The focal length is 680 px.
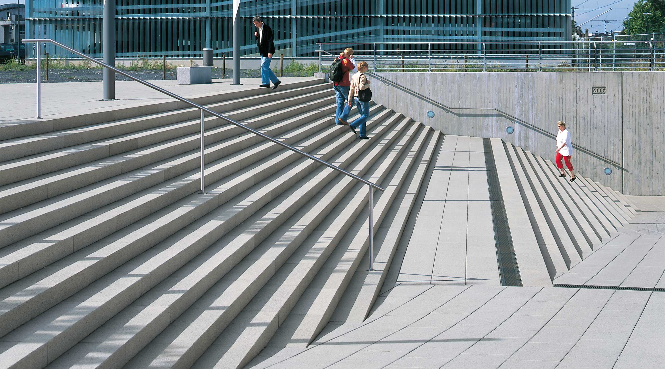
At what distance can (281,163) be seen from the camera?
9453mm

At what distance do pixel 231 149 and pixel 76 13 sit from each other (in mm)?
39673

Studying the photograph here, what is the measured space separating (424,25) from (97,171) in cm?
3895

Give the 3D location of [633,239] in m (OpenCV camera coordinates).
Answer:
(5.14, 0.94, 11.54)

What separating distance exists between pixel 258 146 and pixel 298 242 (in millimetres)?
2997

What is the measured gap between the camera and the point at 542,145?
2150 centimetres

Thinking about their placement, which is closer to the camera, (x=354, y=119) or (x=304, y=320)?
(x=304, y=320)

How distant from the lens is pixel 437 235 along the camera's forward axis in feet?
31.2

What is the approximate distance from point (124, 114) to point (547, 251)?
589 centimetres

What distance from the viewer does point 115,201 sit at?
5.95 metres

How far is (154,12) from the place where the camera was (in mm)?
43938

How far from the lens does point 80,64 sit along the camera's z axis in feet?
101

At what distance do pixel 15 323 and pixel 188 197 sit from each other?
3047 mm

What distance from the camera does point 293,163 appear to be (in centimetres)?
1002

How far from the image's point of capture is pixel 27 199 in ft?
17.1

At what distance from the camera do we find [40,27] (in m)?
44.0

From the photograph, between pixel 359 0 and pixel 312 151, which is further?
pixel 359 0

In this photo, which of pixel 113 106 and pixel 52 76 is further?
pixel 52 76

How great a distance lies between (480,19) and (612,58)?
70.1 ft

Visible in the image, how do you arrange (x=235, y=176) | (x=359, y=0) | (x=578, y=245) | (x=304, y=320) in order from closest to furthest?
(x=304, y=320), (x=235, y=176), (x=578, y=245), (x=359, y=0)

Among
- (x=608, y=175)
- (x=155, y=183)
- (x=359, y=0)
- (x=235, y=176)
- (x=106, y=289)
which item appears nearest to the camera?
(x=106, y=289)

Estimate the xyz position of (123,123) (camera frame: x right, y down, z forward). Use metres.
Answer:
(-2.38, -0.69, 7.68)

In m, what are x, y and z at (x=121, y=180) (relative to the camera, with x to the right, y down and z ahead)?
(-1.96, -0.04, 6.30)
